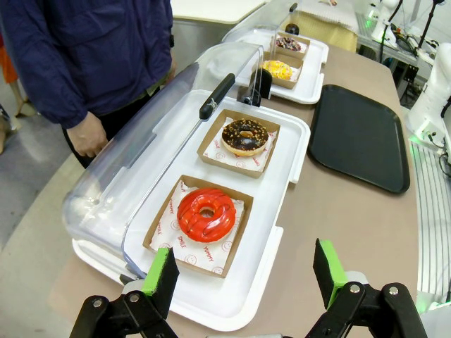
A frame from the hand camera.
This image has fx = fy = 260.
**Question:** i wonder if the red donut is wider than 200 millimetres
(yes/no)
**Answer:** No

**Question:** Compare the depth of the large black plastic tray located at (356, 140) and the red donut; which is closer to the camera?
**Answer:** The red donut, by the look of it.

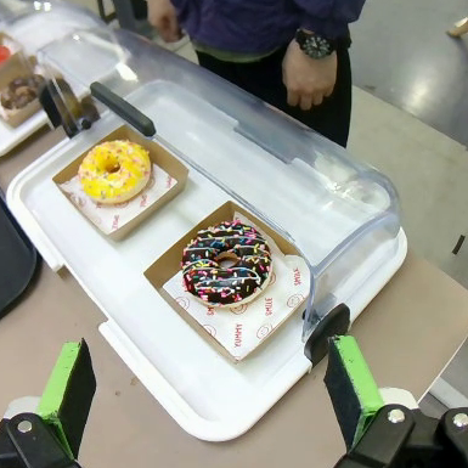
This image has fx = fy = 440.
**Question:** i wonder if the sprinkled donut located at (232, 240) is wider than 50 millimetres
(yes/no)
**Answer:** Yes

